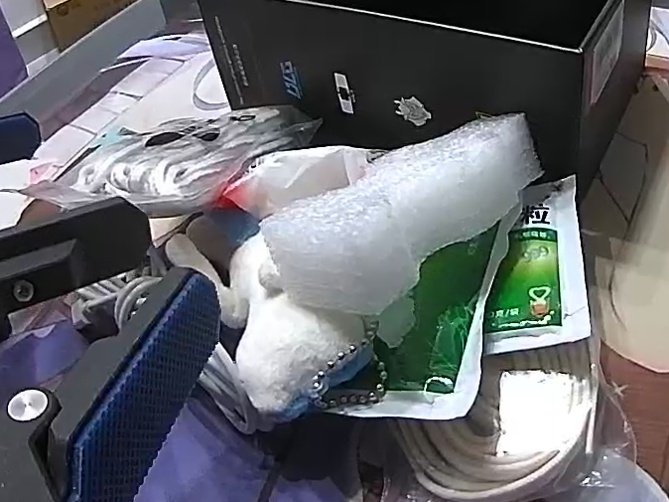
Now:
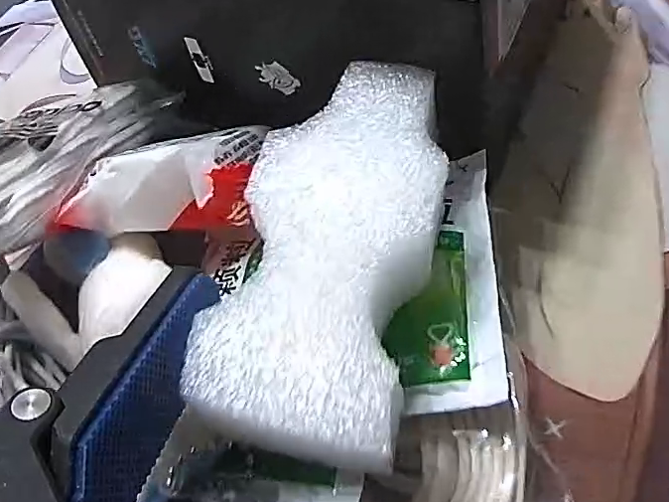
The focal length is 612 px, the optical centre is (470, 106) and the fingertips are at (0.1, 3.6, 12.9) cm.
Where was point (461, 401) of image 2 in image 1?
[550, 340]
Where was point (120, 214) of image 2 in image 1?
[282, 195]
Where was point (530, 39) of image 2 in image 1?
[611, 99]
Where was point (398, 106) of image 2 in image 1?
[511, 135]
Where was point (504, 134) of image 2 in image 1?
[589, 170]
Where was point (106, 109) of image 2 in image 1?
[258, 123]
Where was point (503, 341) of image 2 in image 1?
[588, 309]
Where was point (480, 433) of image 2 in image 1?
[562, 376]
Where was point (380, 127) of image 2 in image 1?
[497, 148]
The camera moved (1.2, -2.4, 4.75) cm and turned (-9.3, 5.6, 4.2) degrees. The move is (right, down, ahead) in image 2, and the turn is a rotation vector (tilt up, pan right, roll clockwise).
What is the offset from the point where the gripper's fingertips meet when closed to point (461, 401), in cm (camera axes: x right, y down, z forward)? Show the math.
In image 1: (550, 340)
Lens distortion: significant, but it mostly cancels in the depth
Corrected for the turn = (550, 340) rotated by (9.3, -5.6, -4.2) degrees = (500, 227)
Shift in y = 227 - 401 = -174 px
Pixels from centre = 227 - 106 = 121 px
Depth = (focal length · move down - pixels from centre · move ahead) / shift = (612 · (-2.4) - 121 · 4.75) / (-174) = (-1468.8 - 574.75) / (-174) = -2043.55 / (-174) = 11.7 cm
Right of the camera ≈ -0.2 cm
Down from the camera ≈ 6.1 cm
Offset = (right, down, depth) - fingertips = (-0.2, 6.1, 11.7) - (0.1, 3.6, 12.9) = (-0.3, 2.5, -1.2) cm
Would the fingertips close on that exact spot? no
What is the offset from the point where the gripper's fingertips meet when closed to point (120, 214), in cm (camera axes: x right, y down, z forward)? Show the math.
In image 1: (282, 195)
Lens distortion: too large to triangulate
Depth by eye ≈ 13.8 cm
Right of the camera ≈ -9.1 cm
Down from the camera ≈ 2.8 cm
Offset = (right, down, depth) - fingertips = (-9.1, 2.8, 13.8) - (0.1, 3.6, 12.9) = (-9.2, -0.8, 0.9) cm
Would the fingertips close on that exact spot? no
